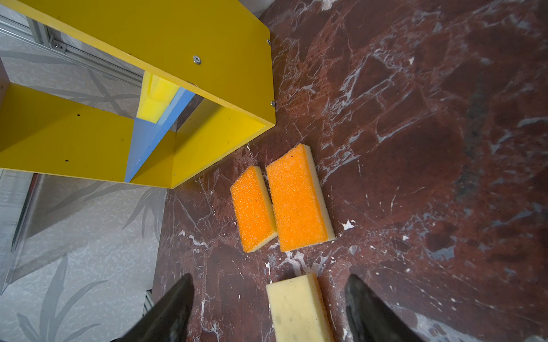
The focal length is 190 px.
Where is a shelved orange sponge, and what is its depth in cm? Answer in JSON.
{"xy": [303, 222], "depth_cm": 22.8}
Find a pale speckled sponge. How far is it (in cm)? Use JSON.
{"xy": [297, 309], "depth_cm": 21.3}
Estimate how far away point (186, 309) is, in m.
0.09
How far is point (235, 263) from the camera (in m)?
0.35
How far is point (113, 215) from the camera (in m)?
0.68
